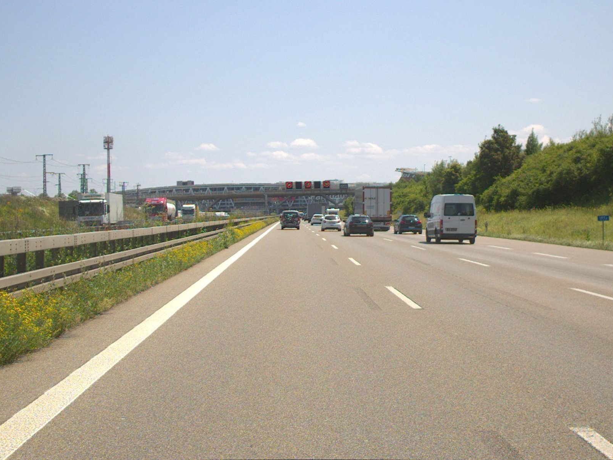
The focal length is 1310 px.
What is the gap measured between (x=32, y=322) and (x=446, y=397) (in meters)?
4.54

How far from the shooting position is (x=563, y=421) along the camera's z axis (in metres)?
9.74

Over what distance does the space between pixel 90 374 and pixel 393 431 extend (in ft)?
13.2

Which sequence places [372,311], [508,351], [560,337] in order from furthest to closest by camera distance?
[372,311]
[560,337]
[508,351]

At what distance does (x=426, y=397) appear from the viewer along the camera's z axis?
10.9 metres

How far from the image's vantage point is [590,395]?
1117 centimetres

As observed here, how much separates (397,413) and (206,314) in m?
9.74

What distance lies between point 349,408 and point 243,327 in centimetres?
727

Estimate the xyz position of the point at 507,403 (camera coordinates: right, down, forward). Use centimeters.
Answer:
(163, 140, 1063)

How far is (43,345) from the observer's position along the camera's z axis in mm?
13981

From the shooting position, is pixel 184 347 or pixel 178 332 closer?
pixel 184 347

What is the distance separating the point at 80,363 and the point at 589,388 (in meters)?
5.03

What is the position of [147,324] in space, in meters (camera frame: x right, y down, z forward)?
(-2.16, 1.27, 17.86)

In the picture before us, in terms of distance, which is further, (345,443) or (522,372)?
(522,372)

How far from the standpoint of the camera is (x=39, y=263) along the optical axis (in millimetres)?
18796

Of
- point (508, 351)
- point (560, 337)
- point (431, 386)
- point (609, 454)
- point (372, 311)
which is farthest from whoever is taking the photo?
point (372, 311)

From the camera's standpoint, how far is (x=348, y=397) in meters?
10.9

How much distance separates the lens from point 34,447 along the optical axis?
850 cm

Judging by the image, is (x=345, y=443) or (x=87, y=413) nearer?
(x=345, y=443)

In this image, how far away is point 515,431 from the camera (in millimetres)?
9333

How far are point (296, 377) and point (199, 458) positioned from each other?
4.17 metres

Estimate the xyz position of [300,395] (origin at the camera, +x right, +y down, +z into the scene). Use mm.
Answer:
(-46, 1386, 11126)

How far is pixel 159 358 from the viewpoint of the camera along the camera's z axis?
13.8 meters
